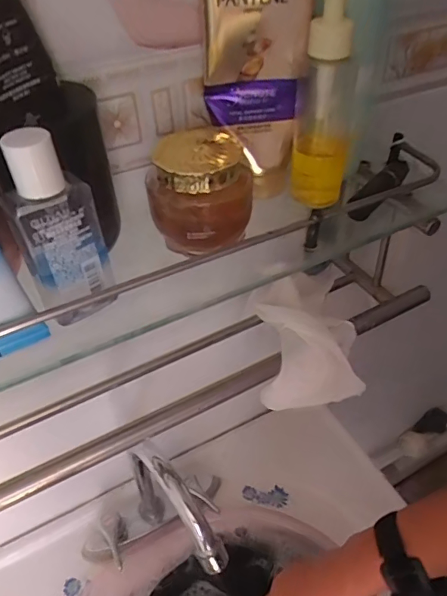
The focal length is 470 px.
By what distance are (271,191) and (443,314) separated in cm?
88.0

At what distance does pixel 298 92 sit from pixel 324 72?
2.8 cm

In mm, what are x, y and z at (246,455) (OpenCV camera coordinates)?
(32, 216, 630)

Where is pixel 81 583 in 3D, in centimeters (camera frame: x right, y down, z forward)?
(-16.8, 33.9, 53.9)

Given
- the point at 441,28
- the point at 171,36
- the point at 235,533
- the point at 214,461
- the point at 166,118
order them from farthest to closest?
the point at 214,461
the point at 235,533
the point at 441,28
the point at 166,118
the point at 171,36

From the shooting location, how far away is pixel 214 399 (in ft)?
1.259

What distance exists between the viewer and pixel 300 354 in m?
0.409

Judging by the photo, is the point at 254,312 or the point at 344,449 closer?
the point at 254,312

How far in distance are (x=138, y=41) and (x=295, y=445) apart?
0.495 meters

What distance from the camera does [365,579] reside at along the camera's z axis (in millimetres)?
409

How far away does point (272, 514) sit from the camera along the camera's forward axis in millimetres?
572

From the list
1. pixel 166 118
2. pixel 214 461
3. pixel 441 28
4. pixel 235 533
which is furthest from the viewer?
pixel 214 461

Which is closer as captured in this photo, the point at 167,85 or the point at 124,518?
the point at 167,85

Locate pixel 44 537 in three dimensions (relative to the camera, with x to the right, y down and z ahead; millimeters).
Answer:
(-217, 292, 559)

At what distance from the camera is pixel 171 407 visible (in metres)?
0.378

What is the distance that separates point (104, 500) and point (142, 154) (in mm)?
441

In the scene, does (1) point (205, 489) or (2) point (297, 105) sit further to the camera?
(1) point (205, 489)

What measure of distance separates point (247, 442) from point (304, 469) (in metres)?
0.085

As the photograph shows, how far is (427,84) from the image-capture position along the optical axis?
0.472 metres

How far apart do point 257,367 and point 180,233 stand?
0.143 m

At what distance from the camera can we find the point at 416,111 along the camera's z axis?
514mm

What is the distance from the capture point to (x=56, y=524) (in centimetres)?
57.3

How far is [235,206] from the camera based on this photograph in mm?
320
